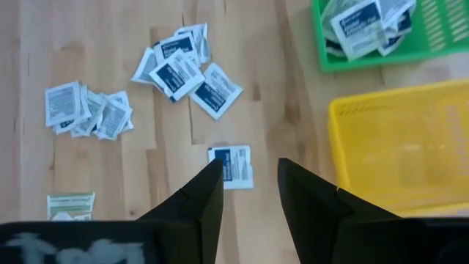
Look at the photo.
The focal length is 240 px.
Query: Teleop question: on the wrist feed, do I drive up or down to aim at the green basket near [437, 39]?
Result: Up.
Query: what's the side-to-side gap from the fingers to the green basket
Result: Right 21.5 centimetres.
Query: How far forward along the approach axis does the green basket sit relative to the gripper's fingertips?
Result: Approximately 18.6 centimetres.
